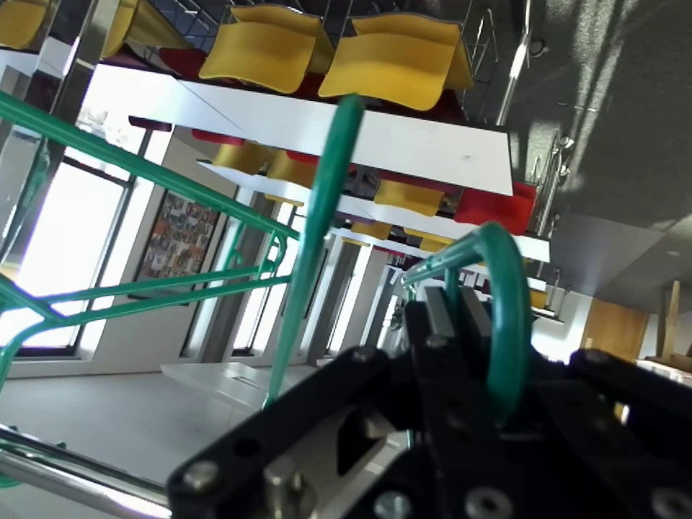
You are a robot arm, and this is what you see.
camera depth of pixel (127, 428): 400.1 centimeters.
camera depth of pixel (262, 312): 712.2 centimeters.
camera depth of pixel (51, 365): 439.3 centimeters.
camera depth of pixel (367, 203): 388.4 centimeters.
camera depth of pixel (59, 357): 450.8 centimeters.
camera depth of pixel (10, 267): 33.9 centimeters.
